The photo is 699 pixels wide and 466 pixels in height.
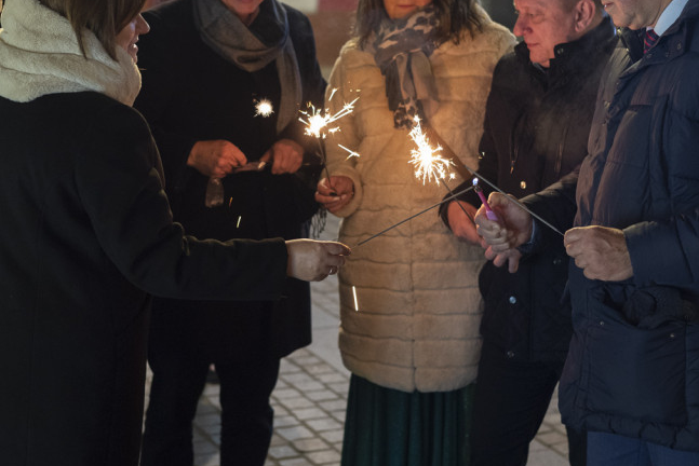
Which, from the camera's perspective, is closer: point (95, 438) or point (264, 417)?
point (95, 438)

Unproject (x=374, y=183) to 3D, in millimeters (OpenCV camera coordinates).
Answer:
(80, -160, 3837)

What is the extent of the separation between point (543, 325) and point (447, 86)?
835 mm

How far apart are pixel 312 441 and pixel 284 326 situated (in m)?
1.22

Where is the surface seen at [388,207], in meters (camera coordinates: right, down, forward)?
(0.12, -0.08, 3.81)

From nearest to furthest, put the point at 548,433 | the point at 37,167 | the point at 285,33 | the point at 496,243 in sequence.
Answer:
the point at 37,167 < the point at 496,243 < the point at 285,33 < the point at 548,433

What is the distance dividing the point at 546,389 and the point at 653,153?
1.12 metres

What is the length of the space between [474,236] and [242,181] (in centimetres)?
85

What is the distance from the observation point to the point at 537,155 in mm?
3605

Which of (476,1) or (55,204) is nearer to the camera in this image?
(55,204)

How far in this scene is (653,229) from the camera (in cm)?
277

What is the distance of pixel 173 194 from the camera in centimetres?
400

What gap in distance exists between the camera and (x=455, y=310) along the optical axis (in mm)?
3849

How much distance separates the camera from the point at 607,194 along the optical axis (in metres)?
2.95

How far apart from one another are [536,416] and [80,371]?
5.13 ft

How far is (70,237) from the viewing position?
2.73 meters

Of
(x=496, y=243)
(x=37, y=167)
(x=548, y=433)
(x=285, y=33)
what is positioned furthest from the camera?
(x=548, y=433)

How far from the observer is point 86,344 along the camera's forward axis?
2.78 metres

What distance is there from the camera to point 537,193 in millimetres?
3486

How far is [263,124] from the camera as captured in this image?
4.14 metres

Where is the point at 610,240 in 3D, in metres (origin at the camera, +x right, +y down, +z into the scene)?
(0.61, 0.02, 2.81)

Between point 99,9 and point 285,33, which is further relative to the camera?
point 285,33

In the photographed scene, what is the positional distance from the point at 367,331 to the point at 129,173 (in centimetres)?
145
